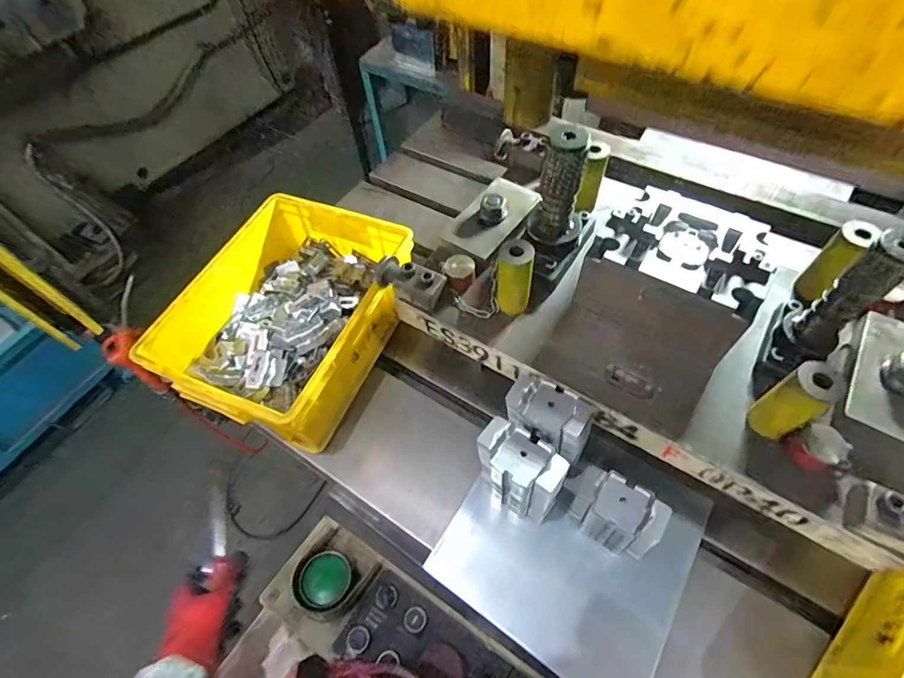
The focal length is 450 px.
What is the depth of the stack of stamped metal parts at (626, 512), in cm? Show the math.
Endpoints: (566, 483), (662, 537)
True size: about 12.4 cm
Apparent size = sqrt((662 - 566)^2 + (537 - 483)^2) = 110 px
Depth = focal length * true size / apparent size = 450 * 12.4 / 110 = 50.7 cm
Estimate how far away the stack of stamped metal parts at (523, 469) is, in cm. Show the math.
Endpoints: (477, 438), (557, 495)
True size: about 11.4 cm
Apparent size = sqrt((557 - 477)^2 + (495 - 438)^2) = 98 px
Depth = focal length * true size / apparent size = 450 * 11.4 / 98 = 52.3 cm
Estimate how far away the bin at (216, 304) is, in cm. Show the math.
Endpoints: (345, 209), (225, 416)
True size: about 35.9 cm
Apparent size = sqrt((345 - 225)^2 + (416 - 209)^2) = 239 px
Depth = focal length * true size / apparent size = 450 * 35.9 / 239 = 67.6 cm
